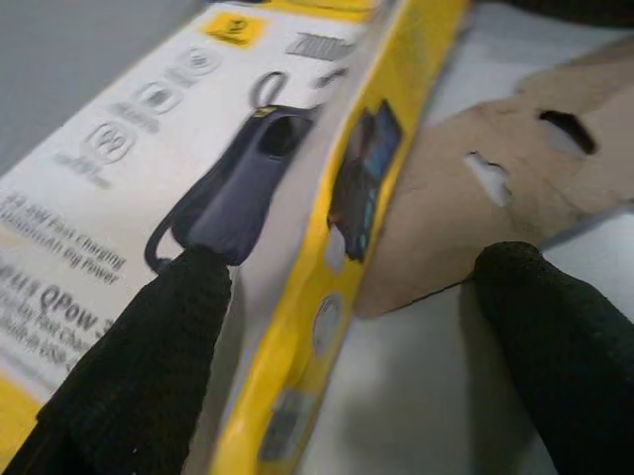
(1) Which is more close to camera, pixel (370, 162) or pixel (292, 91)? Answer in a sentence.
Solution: Between pixel (370, 162) and pixel (292, 91), the one closer to the camera is pixel (370, 162).
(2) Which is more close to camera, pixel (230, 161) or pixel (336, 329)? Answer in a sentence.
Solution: Between pixel (230, 161) and pixel (336, 329), the one closer to the camera is pixel (336, 329).
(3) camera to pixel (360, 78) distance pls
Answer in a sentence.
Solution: Pixel (360, 78) lies at roughly 0.102 meters from the camera.
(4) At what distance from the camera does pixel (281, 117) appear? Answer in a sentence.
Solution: Seen from the camera, pixel (281, 117) lies at a depth of 0.120 meters.
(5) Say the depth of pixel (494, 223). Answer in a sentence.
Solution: Looking through the camera, pixel (494, 223) is about 0.112 meters away.
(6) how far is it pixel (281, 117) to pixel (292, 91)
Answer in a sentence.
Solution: The segment joining pixel (281, 117) and pixel (292, 91) has a length of 0.012 meters.
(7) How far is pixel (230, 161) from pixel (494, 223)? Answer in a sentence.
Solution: From pixel (230, 161) to pixel (494, 223) it is 0.076 meters.
